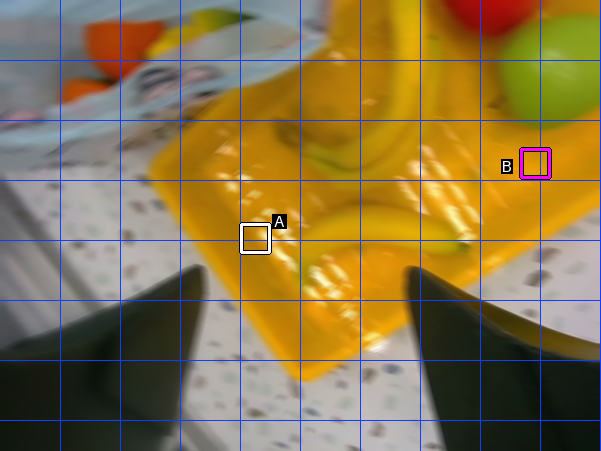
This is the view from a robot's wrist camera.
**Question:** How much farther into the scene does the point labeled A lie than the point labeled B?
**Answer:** In this image, the point labeled A is behind the point labeled B by roughly 0.063 metres.

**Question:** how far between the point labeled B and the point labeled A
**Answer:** The straight-line distance between the point labeled B and the point labeled A is 0.272 metres.

